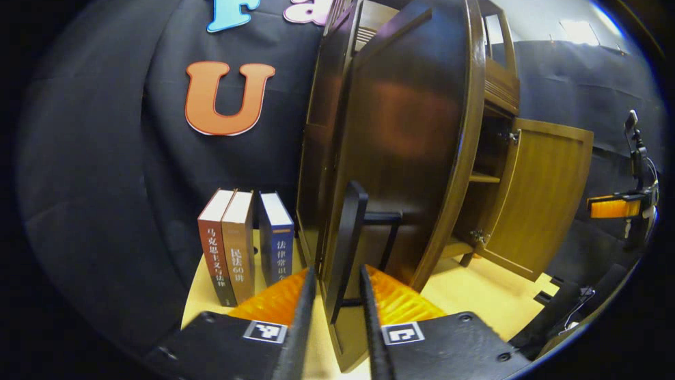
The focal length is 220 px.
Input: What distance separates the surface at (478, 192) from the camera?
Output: Around 0.606 m.
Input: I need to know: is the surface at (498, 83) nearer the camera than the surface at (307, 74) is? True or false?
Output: True.
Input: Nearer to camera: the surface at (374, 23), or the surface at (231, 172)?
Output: The surface at (374, 23).
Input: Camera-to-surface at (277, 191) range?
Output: Around 0.756 m.
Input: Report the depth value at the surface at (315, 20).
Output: Around 0.570 m.
